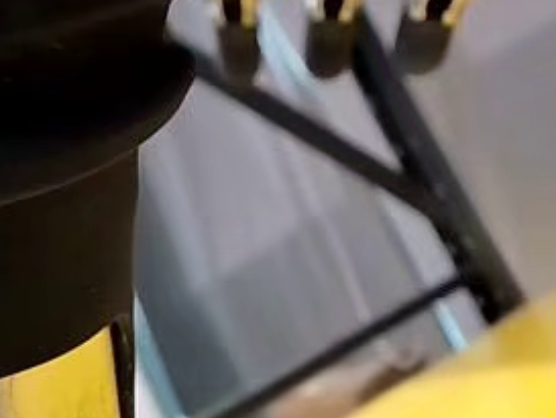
the surface at x=72, y=139 camera distance - 6.3 cm
measured depth of the surface at x=70, y=206 - 7.2 cm
distance from camera to the surface at x=68, y=363 - 8.4 cm
depth reading for the surface at x=1, y=414 - 8.1 cm
the surface at x=117, y=209 depth (from camera) - 7.8 cm
